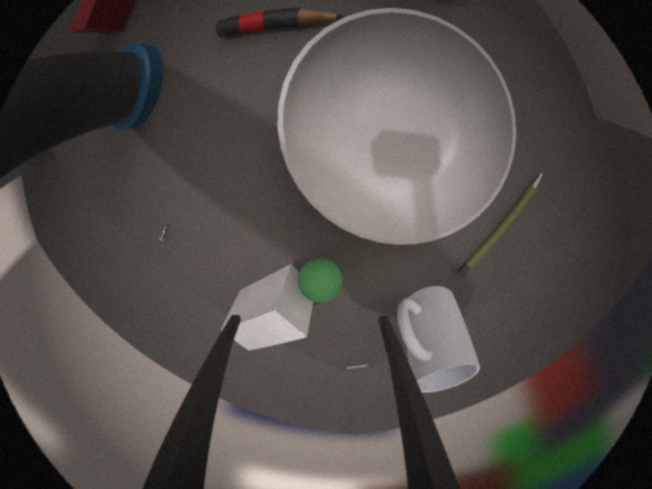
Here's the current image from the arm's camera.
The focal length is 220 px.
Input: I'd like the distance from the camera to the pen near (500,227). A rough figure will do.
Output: 16 cm.
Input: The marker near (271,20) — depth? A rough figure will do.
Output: 9 cm.
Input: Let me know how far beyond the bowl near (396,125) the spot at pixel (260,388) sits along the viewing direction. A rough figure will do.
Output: 208 cm.
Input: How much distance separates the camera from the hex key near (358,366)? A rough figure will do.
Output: 32 cm.
